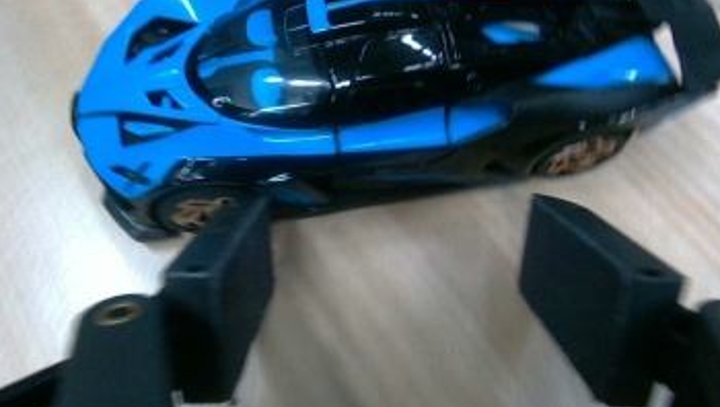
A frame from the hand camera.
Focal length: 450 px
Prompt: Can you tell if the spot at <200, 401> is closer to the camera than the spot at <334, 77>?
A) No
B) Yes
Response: B) Yes

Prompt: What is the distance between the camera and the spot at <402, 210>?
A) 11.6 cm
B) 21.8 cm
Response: A) 11.6 cm

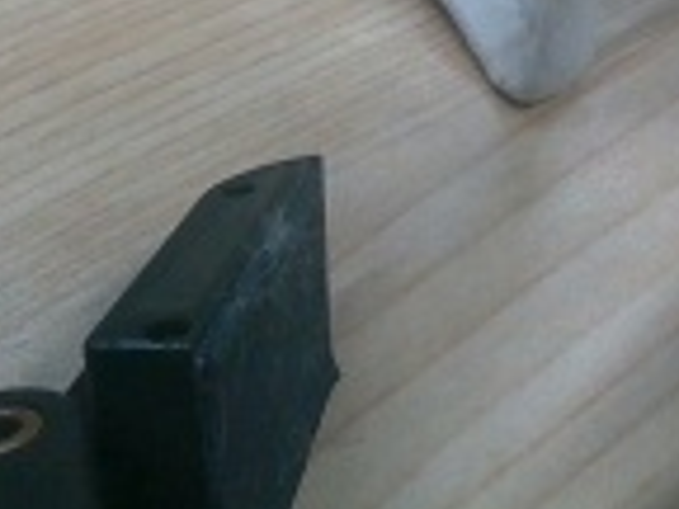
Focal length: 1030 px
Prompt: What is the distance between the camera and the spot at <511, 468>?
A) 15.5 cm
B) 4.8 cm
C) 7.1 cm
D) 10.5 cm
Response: D) 10.5 cm

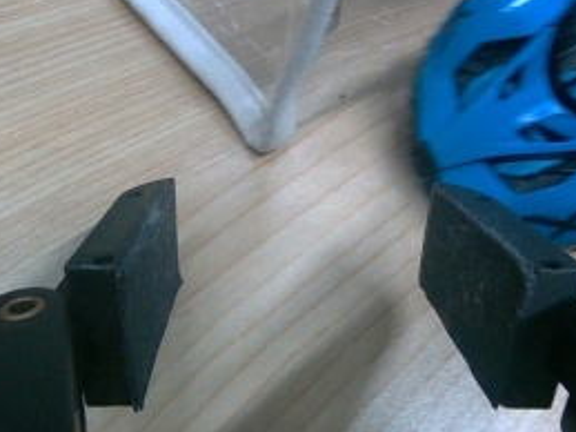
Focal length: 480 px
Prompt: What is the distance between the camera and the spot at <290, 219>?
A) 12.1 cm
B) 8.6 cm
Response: A) 12.1 cm

